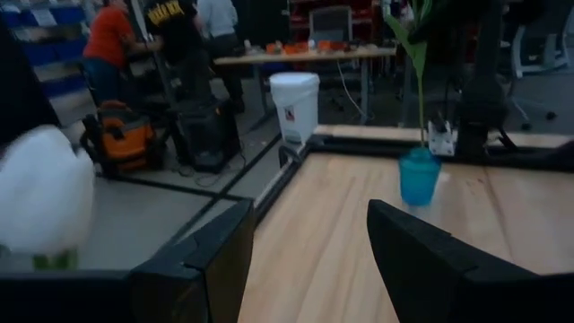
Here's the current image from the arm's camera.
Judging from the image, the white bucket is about 0.61 meters long.
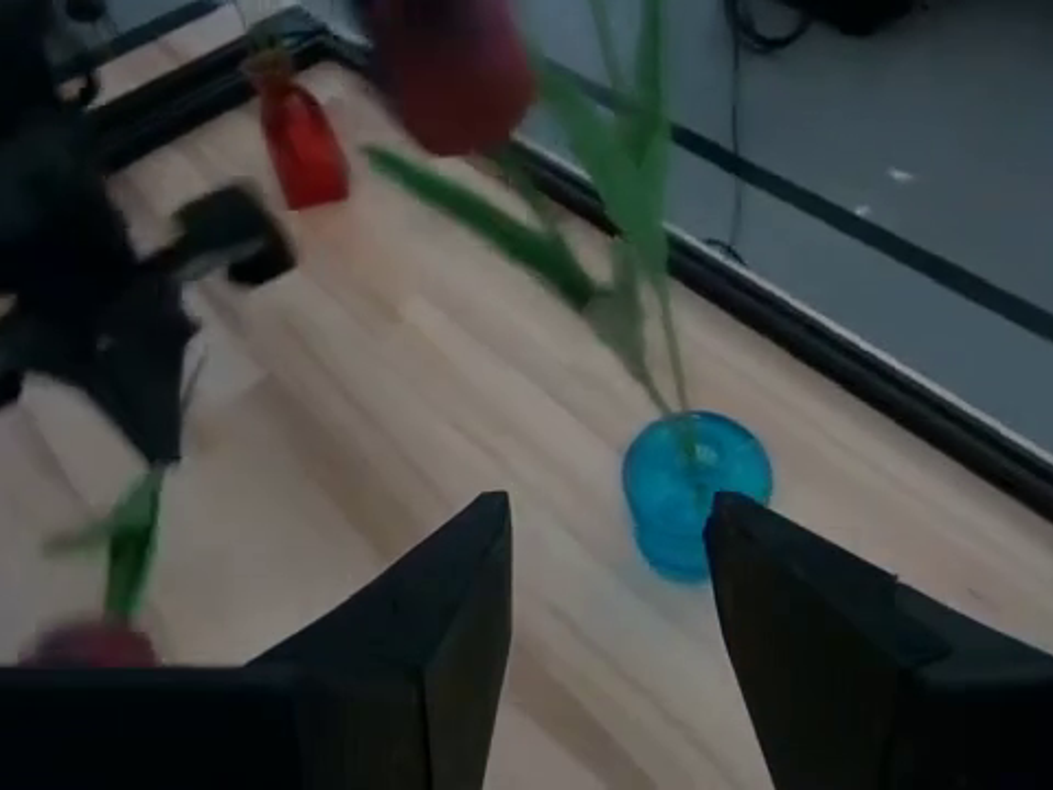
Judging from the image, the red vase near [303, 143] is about 0.11 meters long.
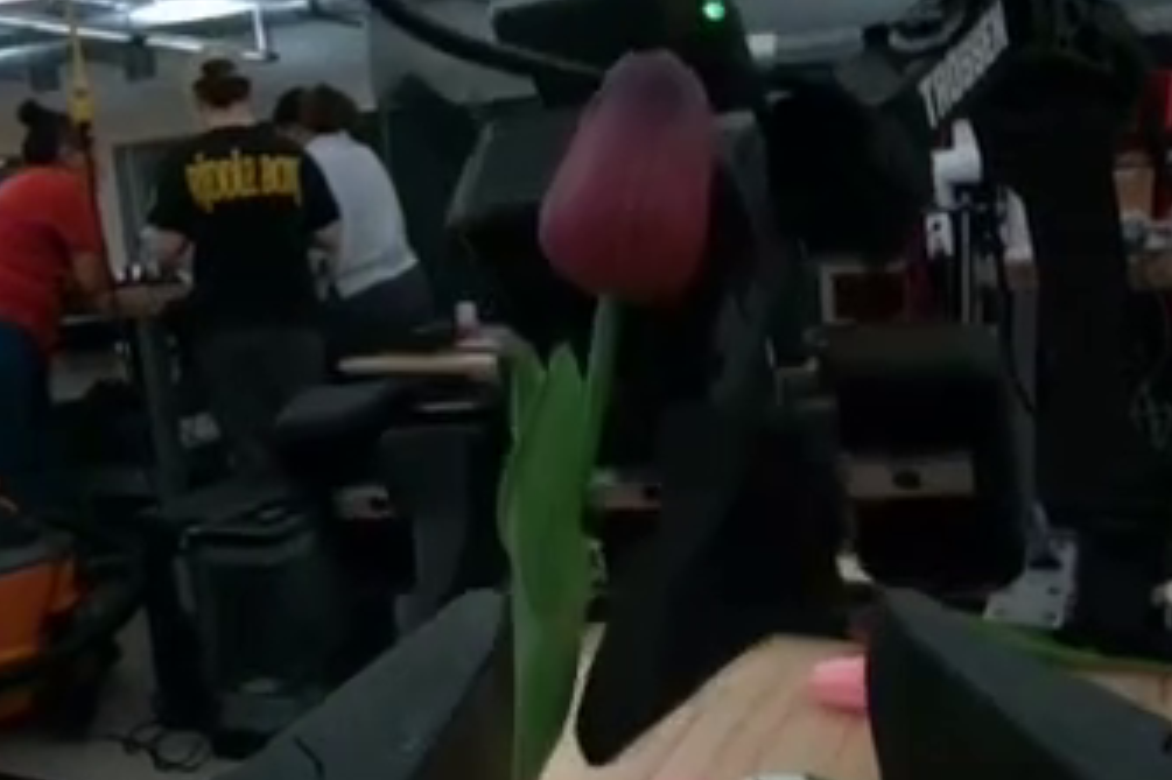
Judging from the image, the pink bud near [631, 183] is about 0.05 meters long.
